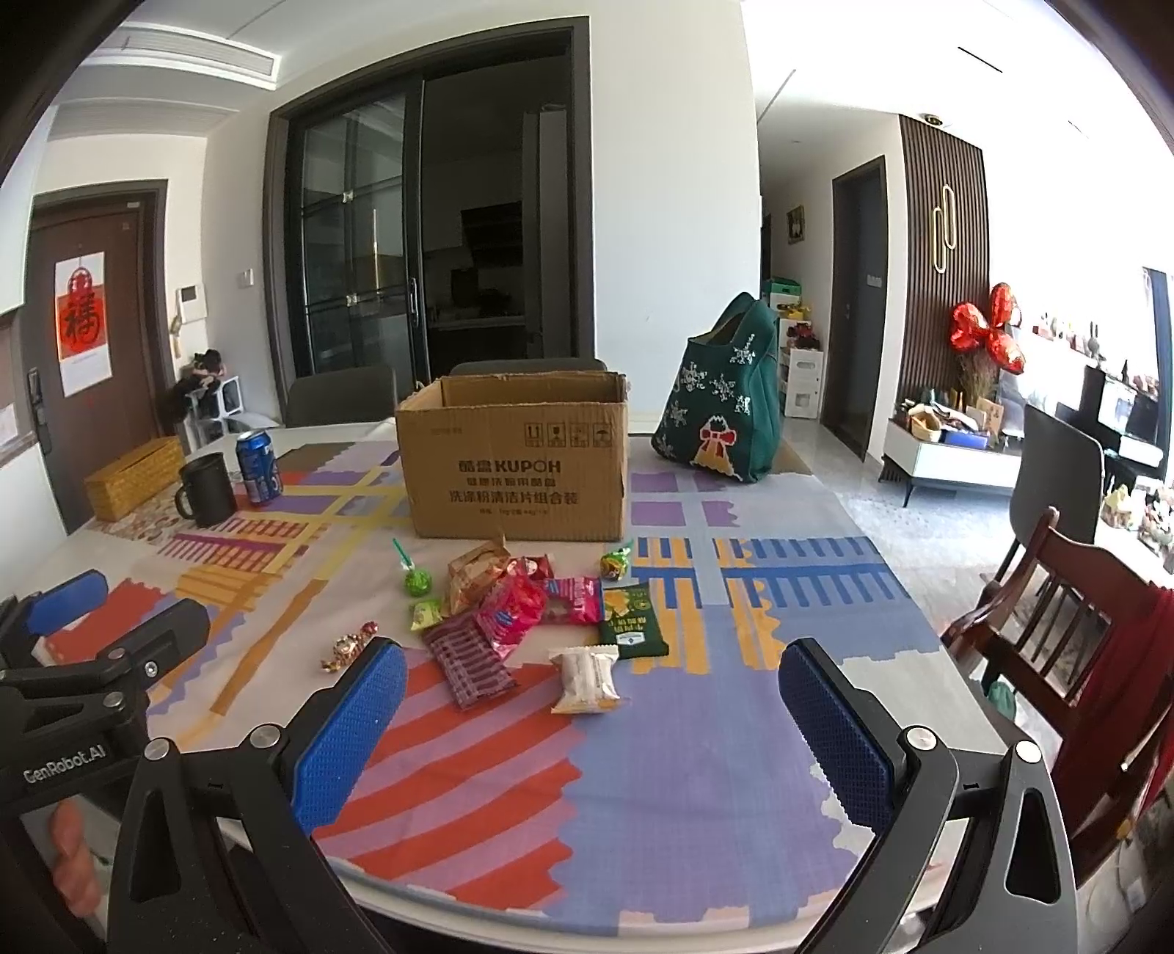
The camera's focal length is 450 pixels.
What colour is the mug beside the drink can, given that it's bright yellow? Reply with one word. Black
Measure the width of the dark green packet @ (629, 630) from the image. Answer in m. about 0.046m
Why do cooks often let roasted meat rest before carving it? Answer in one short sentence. Resting helps the meat hold on to its juices when it is cut.
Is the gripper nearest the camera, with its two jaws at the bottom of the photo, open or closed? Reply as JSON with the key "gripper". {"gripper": "open"}
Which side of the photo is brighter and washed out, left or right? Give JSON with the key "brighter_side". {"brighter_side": "right"}
